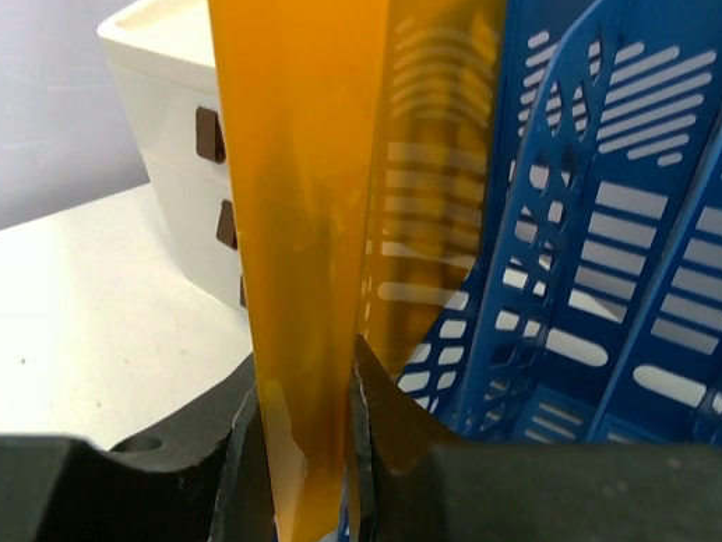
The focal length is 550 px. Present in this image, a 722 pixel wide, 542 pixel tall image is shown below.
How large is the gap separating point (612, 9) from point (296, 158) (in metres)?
0.22

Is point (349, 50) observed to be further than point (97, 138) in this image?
No

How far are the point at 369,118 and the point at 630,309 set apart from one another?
0.31 metres

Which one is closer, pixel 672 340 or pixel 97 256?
pixel 672 340

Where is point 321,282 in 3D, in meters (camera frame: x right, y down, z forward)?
(-0.006, 0.002, 0.086)

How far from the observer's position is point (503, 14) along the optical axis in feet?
0.85

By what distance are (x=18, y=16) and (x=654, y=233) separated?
658 millimetres

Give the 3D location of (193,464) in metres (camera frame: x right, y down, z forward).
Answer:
(-0.019, 0.022, 0.060)

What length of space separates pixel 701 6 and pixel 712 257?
0.12m

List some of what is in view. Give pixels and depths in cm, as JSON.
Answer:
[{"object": "rack", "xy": [617, 221], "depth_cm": 30.4}, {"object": "folder", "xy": [310, 151], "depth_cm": 6.9}]

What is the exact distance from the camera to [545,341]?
1.241 feet

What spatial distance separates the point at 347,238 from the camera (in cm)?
8.2

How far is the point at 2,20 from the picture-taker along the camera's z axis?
0.58m

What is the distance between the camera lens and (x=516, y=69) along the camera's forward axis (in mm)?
276

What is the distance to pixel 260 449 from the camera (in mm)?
91

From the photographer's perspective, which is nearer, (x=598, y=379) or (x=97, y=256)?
(x=598, y=379)

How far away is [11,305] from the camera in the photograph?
0.56 m

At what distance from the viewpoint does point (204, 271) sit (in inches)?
20.86
